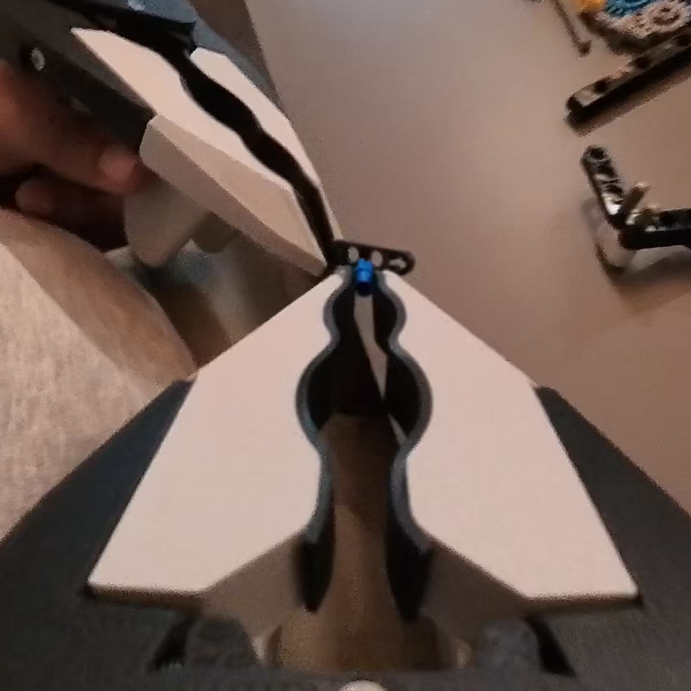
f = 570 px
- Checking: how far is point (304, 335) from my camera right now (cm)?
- 10.7 centimetres.
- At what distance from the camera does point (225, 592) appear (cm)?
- 6.6 centimetres.
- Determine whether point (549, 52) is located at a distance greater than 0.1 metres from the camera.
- Yes.
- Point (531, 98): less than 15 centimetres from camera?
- No.
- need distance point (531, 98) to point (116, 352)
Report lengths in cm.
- 17.5 centimetres.
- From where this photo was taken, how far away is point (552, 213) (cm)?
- 18.6 centimetres.
